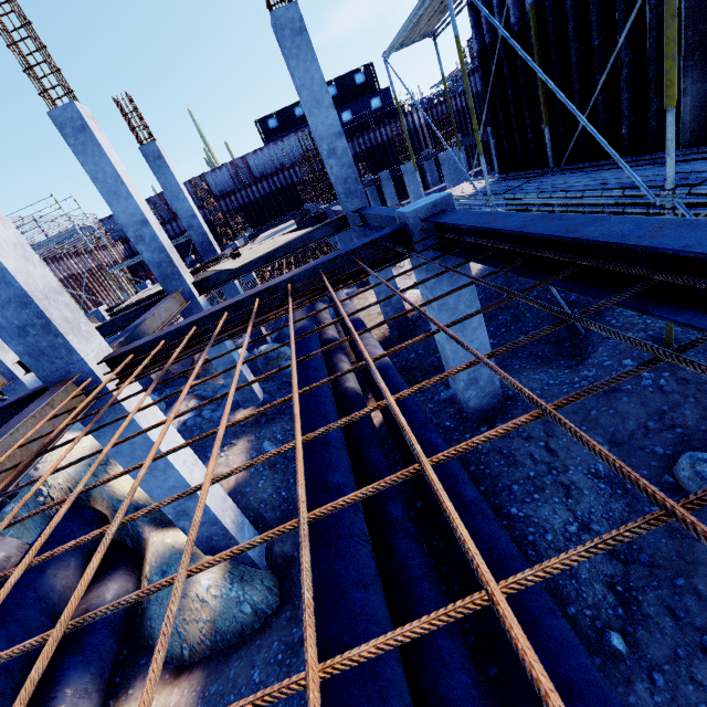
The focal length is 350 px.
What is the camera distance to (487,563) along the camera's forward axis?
329 cm

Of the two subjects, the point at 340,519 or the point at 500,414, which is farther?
the point at 500,414

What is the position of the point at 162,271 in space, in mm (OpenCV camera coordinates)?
(-4704, -2032, 8727)

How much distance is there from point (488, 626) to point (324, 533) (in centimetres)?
160

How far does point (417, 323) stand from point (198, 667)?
853 cm

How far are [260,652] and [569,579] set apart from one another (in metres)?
4.20

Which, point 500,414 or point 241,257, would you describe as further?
point 241,257

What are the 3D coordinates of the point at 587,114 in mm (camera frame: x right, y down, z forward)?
(4281, -4382, 6477)

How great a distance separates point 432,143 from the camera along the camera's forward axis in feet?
114

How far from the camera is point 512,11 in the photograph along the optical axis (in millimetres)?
7137

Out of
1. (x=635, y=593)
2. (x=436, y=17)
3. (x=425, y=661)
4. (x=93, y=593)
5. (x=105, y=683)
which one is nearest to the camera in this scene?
(x=425, y=661)

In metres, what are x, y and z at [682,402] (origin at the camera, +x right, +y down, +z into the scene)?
(4.18, 0.63, 4.50)

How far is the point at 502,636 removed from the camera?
2.85 metres

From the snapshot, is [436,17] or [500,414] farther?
[436,17]

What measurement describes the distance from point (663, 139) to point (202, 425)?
1239 cm

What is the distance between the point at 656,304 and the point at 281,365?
38.5ft

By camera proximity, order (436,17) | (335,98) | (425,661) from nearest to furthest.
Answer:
1. (425,661)
2. (436,17)
3. (335,98)

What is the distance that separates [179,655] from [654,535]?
6662mm

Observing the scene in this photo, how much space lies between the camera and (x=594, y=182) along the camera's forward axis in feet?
18.8

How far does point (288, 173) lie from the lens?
3025cm

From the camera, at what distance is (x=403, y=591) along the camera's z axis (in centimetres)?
336

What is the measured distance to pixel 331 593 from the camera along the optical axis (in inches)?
115

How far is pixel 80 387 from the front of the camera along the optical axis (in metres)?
4.25
